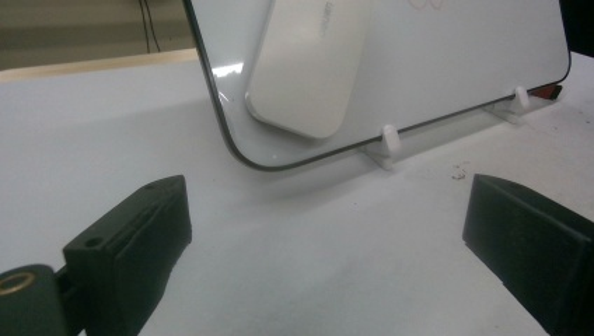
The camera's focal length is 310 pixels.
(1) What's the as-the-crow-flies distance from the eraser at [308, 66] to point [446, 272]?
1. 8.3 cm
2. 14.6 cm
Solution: 2
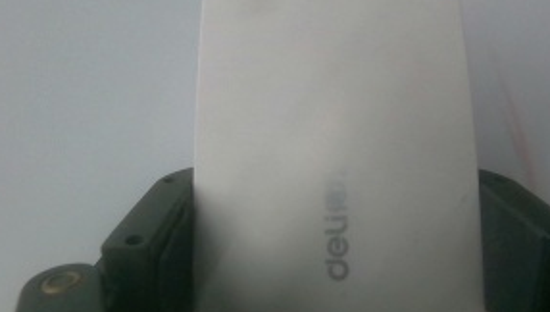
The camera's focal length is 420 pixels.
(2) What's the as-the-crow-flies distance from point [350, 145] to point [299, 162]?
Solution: 1.2 cm
